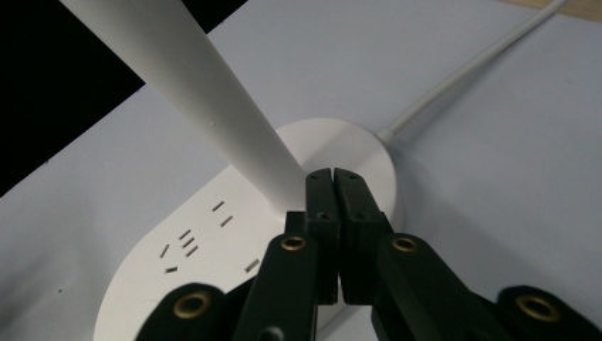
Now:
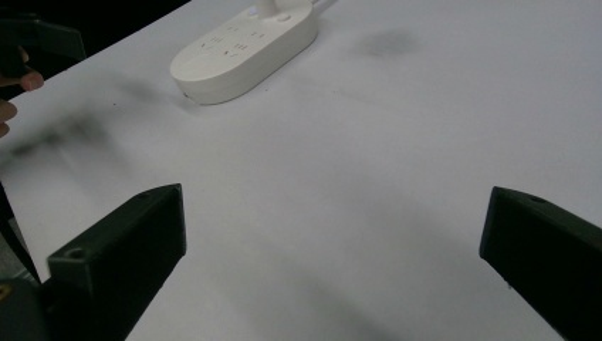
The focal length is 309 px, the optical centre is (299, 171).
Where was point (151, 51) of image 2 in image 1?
[136, 155]
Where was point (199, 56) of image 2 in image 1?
[148, 296]
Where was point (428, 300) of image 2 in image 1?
out of view
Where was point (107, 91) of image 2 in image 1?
[67, 240]
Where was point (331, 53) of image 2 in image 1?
out of view
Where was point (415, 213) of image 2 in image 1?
out of view
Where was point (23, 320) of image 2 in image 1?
on the gripper
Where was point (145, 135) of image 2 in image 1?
out of view
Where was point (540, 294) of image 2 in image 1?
on the gripper
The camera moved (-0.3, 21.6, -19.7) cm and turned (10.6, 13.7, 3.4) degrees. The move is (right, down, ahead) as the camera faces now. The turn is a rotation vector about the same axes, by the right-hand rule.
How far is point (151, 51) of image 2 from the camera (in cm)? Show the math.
In image 1: (136, 155)
Lens distortion: small
With the camera's turn undone = (136, 155) rotated by (-10.6, -13.7, -3.4) degrees = (24, 229)
Parallax in y = 229 - 51 = 178 px
Pixels from centre = 229 - 171 = 58 px
Depth = (focal length · move down - pixels from centre · move ahead) / parallax = (309 · 21.6 - 58 · (-19.7)) / 178 = (6674.4 - (-1142.6)) / 178 = 7817 / 178 = 43.9 cm
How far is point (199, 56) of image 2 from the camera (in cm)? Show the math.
In image 1: (148, 296)
Lens distortion: small
With the camera's turn undone = (148, 296) rotated by (-10.6, -13.7, -3.4) degrees = (28, 415)
Parallax in y = 415 - 56 = 359 px
Pixels from centre = 415 - 171 = 244 px
Depth = (focal length · move down - pixels from centre · move ahead) / parallax = (309 · 21.6 - 244 · (-19.7)) / 359 = (6674.4 - (-4806.8)) / 359 = 11481.2 / 359 = 32.0 cm
